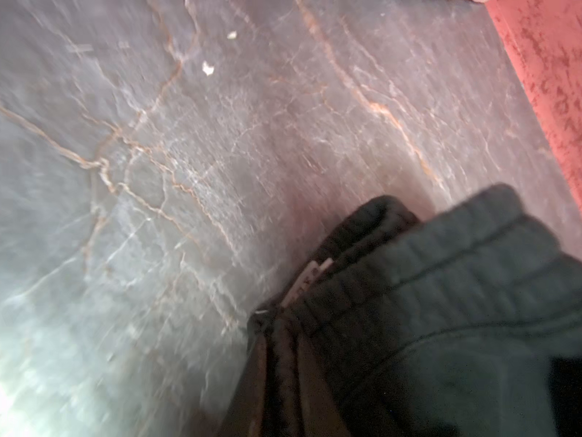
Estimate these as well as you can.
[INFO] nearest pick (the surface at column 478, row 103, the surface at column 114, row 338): The surface at column 114, row 338.
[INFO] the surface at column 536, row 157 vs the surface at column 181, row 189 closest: The surface at column 181, row 189.
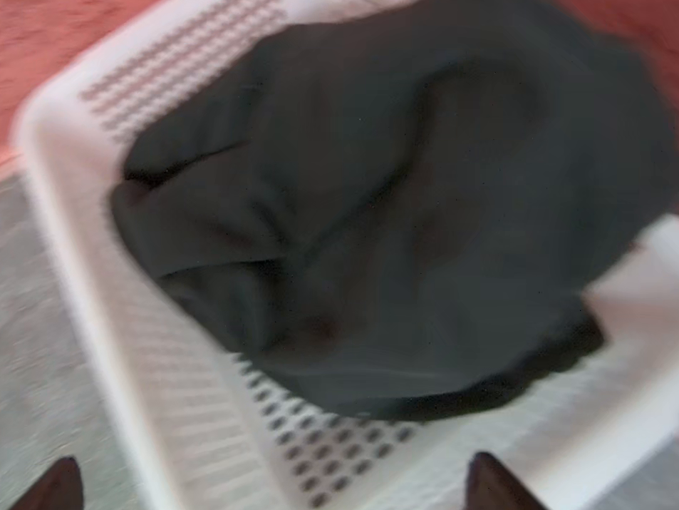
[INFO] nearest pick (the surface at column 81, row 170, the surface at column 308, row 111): The surface at column 308, row 111.
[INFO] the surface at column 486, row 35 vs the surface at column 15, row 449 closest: The surface at column 486, row 35.
